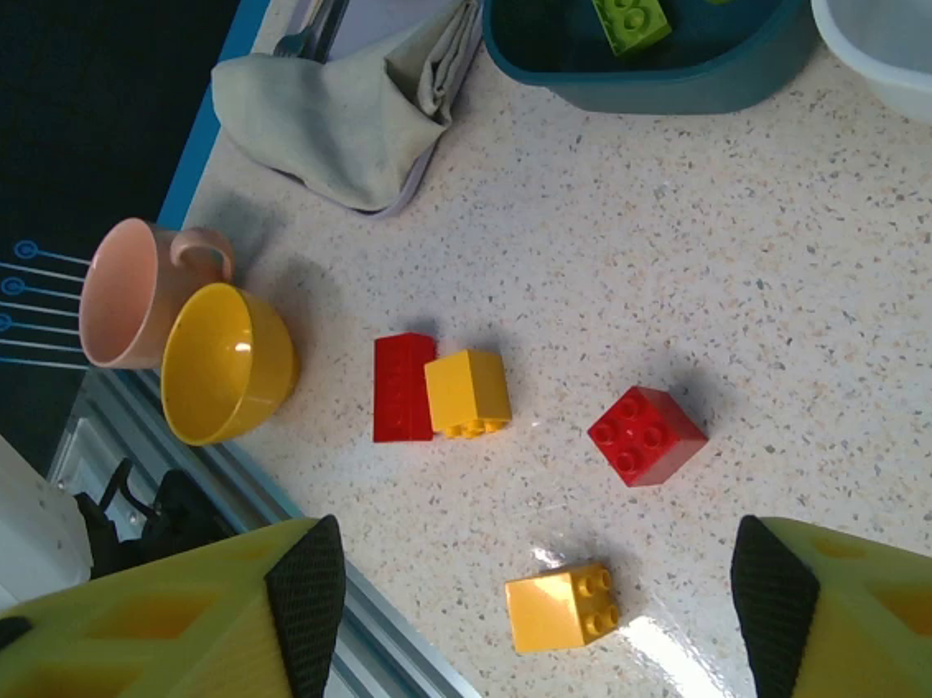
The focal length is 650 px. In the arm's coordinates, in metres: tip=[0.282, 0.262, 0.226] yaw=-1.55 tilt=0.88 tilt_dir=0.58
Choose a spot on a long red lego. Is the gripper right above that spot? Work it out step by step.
Long red lego: pixel (402, 387)
Going straight down, the gripper lands at: (816, 498)
Error right in the picture ~ -0.218 m
Error up in the picture ~ 0.062 m
Picture right, in the arm's axes = (cos(yaw), sin(yaw)) = (cos(-1.55), sin(-1.55)) = (0.021, -1.000)
Picture up, in the arm's axes = (-sin(yaw), cos(yaw)) = (1.000, 0.021)
Move = error right * picture right + error up * picture up = -0.218 * (0.021, -1.000) + 0.062 * (1.000, 0.021) = (0.057, 0.219) m
Goal = tip + move = (0.282, 0.262) + (0.057, 0.219) = (0.339, 0.481) m
Length of the move = sqrt(0.057**2 + 0.219**2) = 0.226 m
Lined up (within 0.02 m)? 0.226 >= 0.02, so no
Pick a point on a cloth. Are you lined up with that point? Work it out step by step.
Cloth: pixel (353, 114)
Going straight down, the gripper lands at: (816, 498)
Error right in the picture ~ -0.277 m
Error up in the picture ~ 0.263 m
Picture right, in the arm's axes = (cos(yaw), sin(yaw)) = (cos(-1.55), sin(-1.55)) = (0.021, -1.000)
Picture up, in the arm's axes = (-sin(yaw), cos(yaw)) = (1.000, 0.021)
Move = error right * picture right + error up * picture up = -0.277 * (0.021, -1.000) + 0.263 * (1.000, 0.021) = (0.257, 0.283) m
Goal = tip + move = (0.282, 0.262) + (0.257, 0.283) = (0.539, 0.545) m
Length of the move = sqrt(0.257**2 + 0.283**2) = 0.382 m
Lined up (within 0.02 m)? 0.382 >= 0.02, so no
